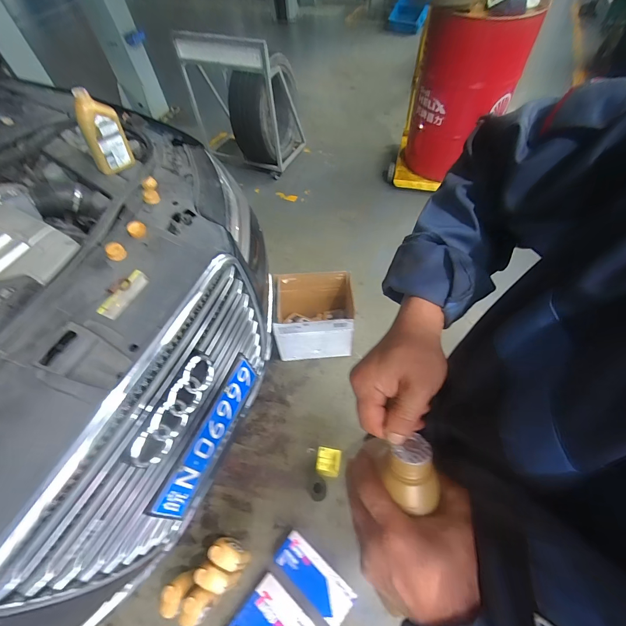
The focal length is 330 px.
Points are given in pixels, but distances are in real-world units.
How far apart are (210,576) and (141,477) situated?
50.3 cm

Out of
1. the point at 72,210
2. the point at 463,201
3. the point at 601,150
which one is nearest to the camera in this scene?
the point at 601,150

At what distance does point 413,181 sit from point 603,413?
7.338ft

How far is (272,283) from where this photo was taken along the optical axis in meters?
1.448

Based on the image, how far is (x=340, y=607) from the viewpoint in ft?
3.412

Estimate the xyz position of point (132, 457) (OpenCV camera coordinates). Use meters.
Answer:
(-0.390, 0.312, 0.703)

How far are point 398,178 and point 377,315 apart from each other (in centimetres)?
106.7

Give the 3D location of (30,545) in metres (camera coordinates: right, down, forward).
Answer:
(-0.511, 0.421, 0.589)

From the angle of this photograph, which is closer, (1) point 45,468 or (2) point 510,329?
(2) point 510,329

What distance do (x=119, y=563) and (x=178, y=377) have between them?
45.5 centimetres

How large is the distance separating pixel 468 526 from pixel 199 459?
77.7cm

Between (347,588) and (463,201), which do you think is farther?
(347,588)

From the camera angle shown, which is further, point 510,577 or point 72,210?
point 72,210

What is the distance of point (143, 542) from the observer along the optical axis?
0.811m

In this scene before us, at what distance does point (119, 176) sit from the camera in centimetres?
100.8

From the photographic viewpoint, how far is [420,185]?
216.4 centimetres

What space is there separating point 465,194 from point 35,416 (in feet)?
2.656

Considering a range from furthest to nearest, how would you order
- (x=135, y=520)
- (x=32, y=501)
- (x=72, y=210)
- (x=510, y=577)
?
(x=72, y=210) → (x=135, y=520) → (x=32, y=501) → (x=510, y=577)

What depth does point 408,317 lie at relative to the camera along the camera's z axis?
300 mm

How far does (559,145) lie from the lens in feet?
0.844

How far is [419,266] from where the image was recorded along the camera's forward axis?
12.40 inches

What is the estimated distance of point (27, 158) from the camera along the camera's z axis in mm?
1062

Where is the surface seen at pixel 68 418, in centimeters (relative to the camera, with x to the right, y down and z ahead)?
(-47.9, 20.7, 63.8)
